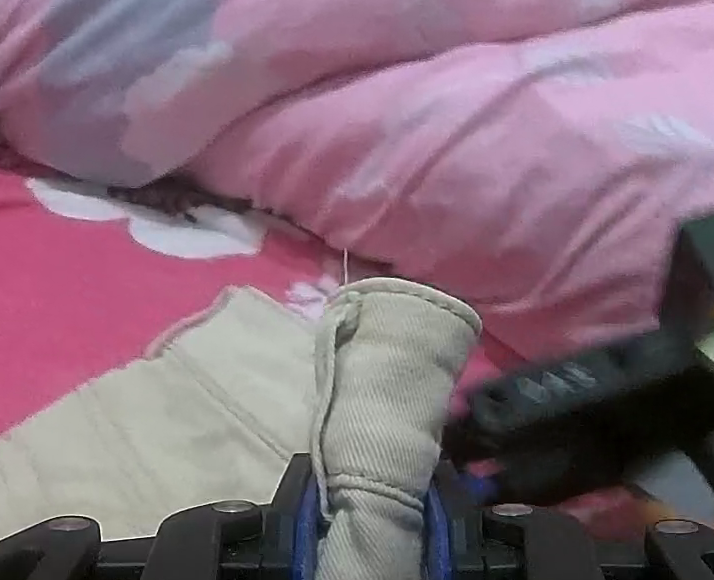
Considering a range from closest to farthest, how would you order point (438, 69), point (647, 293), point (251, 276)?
1. point (647, 293)
2. point (438, 69)
3. point (251, 276)

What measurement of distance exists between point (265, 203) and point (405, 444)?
379 mm

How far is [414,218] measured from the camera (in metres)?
0.412

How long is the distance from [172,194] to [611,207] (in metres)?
0.320

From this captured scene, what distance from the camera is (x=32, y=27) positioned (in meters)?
0.459

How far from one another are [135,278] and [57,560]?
1.263 ft

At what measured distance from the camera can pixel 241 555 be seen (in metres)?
0.093

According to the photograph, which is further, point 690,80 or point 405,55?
point 405,55

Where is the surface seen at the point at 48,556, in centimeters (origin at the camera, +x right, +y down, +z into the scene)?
(-3.8, 3.2, 8.1)

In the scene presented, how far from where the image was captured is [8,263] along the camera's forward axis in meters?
0.437

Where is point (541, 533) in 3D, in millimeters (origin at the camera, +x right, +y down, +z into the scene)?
(24, 32, 91)

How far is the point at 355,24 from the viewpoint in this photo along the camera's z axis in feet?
1.380

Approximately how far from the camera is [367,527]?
12.0cm

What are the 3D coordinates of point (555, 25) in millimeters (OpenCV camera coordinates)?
(120, -162, 425)

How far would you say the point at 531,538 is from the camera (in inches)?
3.53

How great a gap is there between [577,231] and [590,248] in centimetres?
1.1

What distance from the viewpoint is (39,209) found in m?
0.498

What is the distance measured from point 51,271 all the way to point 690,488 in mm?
376

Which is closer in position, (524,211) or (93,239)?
(524,211)

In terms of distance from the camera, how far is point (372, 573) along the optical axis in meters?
0.119

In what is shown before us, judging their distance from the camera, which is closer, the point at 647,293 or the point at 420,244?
the point at 647,293

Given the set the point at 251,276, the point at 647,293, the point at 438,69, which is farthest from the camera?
the point at 251,276

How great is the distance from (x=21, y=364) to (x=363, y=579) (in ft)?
0.984
